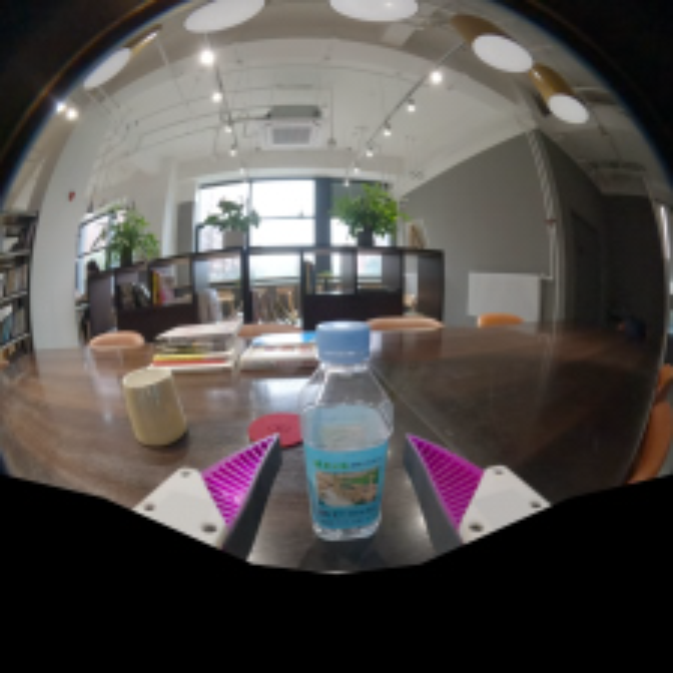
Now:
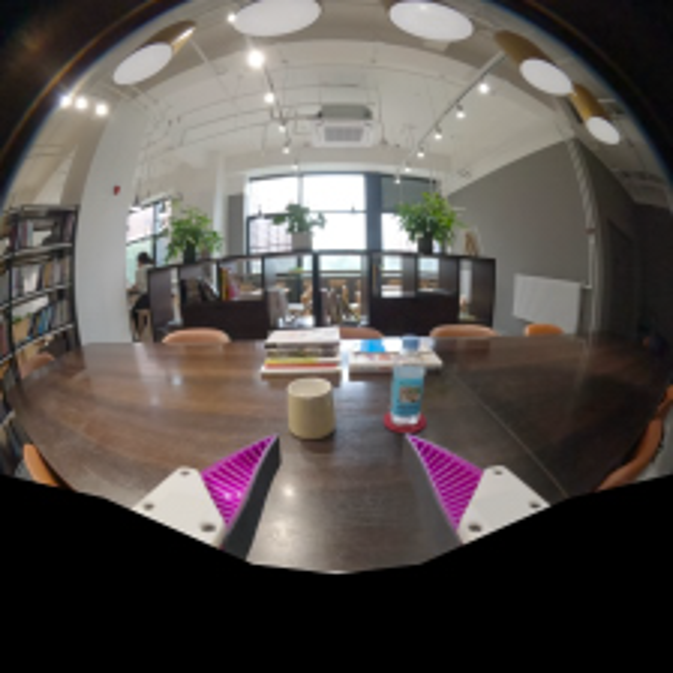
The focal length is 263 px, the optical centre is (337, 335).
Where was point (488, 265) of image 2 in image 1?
[435, 259]
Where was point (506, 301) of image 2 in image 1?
[459, 301]
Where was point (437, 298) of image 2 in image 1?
[378, 295]
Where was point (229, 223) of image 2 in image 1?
[179, 232]
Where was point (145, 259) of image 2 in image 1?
[93, 267]
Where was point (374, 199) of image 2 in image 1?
[323, 205]
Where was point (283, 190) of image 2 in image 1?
[233, 197]
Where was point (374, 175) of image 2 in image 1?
[323, 180]
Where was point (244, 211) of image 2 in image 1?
[194, 219]
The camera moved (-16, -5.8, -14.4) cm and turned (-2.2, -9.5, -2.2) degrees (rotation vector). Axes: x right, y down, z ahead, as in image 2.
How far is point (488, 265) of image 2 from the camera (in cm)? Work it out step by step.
In image 1: (435, 259)
Lens distortion: too large to triangulate
Depth by eye ≈ 198.4 cm
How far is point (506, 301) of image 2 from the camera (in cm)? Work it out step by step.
In image 1: (459, 301)
Lens distortion: too large to triangulate
Depth by eye ≈ 398.0 cm
